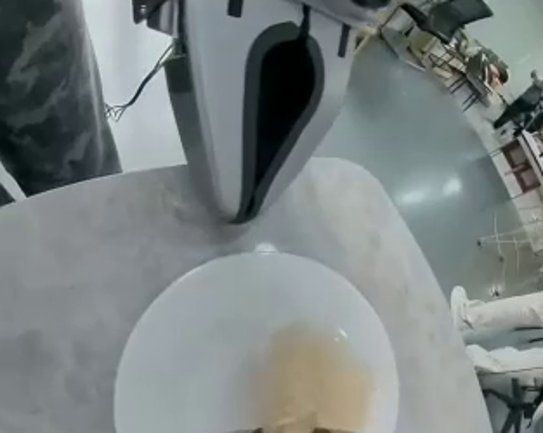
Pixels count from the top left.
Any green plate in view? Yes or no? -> No
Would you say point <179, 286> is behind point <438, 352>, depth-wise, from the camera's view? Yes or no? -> No
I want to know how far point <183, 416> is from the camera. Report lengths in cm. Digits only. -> 9.5
